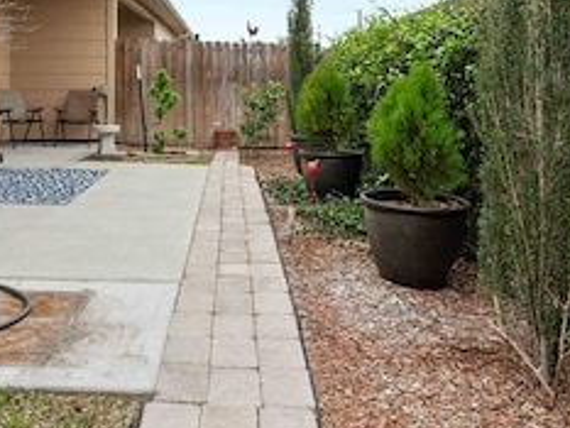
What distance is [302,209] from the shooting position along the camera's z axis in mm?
5891

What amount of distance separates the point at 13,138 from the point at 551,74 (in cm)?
969

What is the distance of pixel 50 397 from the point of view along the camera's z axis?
2328 mm

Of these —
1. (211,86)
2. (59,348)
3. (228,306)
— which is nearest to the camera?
(59,348)

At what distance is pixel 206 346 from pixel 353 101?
14.5 feet

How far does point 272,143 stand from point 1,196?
6.01m

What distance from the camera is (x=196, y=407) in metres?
2.32

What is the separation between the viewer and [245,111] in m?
11.1

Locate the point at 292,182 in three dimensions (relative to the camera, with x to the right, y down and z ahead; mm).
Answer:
(43, -357, 7462)

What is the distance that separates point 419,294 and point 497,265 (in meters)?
1.02

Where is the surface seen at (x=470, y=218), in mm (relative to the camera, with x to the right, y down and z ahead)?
(1046, 9, 4225)

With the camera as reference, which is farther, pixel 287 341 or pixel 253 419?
pixel 287 341

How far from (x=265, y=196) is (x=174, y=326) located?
3647 mm

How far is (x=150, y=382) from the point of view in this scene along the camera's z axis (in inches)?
95.9

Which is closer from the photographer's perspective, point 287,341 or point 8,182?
point 287,341

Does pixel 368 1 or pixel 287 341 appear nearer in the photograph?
pixel 287 341

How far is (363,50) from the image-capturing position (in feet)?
22.2

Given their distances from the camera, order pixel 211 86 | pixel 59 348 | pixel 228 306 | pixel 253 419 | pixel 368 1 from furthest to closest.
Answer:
1. pixel 211 86
2. pixel 368 1
3. pixel 228 306
4. pixel 59 348
5. pixel 253 419

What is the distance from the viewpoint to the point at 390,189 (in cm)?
448

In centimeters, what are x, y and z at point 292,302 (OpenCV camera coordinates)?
(2, 41, 349)

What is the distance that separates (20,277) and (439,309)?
2093 mm

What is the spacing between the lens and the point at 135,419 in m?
2.23

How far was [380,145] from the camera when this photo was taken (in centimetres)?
389
